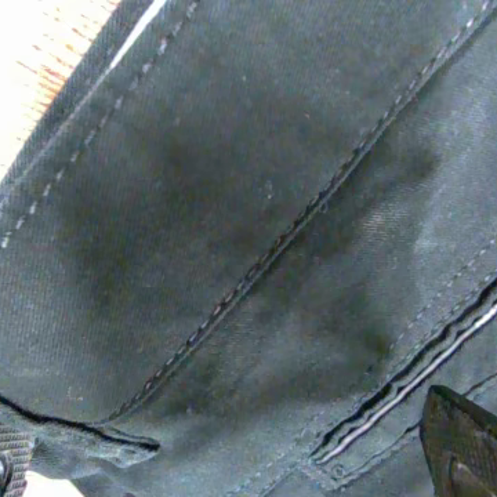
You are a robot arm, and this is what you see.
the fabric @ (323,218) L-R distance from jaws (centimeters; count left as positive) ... -1.8
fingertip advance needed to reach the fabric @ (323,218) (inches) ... 0.3
